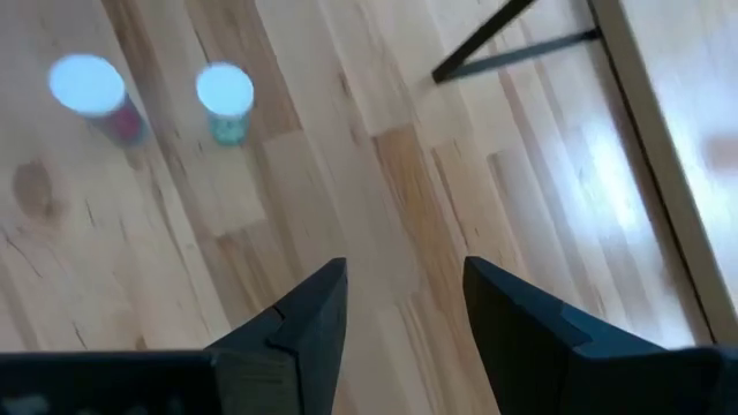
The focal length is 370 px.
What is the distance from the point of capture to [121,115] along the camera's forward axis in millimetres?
178

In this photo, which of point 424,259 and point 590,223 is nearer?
point 424,259

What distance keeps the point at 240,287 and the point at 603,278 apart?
31.2 cm

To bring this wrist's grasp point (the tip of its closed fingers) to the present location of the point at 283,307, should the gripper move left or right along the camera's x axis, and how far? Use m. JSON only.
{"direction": "left", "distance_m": 0.029}

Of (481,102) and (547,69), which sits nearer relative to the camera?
(481,102)

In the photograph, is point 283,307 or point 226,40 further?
point 226,40

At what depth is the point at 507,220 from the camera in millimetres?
309

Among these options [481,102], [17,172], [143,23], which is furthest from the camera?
[481,102]

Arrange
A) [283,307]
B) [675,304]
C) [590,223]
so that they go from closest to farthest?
1. [283,307]
2. [590,223]
3. [675,304]

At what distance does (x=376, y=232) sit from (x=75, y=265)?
17.8 centimetres

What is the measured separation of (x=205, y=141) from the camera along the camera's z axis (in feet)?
0.766

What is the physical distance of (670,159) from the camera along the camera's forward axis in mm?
168

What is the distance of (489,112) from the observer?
1.029ft

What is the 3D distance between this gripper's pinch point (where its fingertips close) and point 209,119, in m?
0.151

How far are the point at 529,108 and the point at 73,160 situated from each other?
335mm

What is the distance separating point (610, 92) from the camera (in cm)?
36.9

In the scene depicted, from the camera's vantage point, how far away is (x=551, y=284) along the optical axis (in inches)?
12.51

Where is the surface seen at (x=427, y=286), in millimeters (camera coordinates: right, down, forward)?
(37, 58, 276)

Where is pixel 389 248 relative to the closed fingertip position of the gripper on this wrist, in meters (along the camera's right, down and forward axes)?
(-0.002, 0.011, 0.160)

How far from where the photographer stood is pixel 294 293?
0.081 m

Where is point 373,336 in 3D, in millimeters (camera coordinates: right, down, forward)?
(-3, 89, 258)

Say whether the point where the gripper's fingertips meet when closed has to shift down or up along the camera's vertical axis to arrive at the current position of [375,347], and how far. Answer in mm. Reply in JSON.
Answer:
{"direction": "down", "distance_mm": 78}

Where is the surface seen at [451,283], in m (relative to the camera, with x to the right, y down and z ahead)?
(0.056, 0.057, 0.284)

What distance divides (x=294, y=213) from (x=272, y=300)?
0.057 meters

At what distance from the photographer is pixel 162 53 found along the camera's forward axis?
23.0 centimetres

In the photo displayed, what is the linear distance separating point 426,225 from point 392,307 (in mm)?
65

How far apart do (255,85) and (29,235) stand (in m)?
0.151
